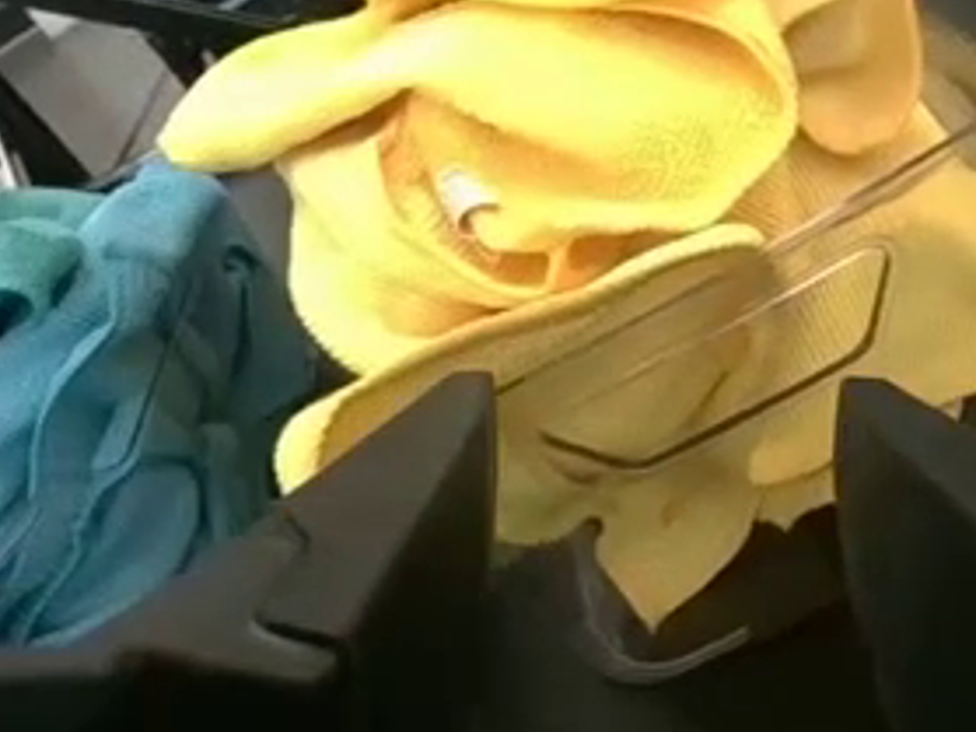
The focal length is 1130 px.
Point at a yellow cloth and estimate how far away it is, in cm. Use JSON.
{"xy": [613, 89], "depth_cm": 24.3}
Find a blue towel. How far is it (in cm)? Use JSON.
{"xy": [15, 376], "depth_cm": 31.8}
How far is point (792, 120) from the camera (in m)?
0.230
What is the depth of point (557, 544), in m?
0.334
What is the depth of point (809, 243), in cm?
21.3
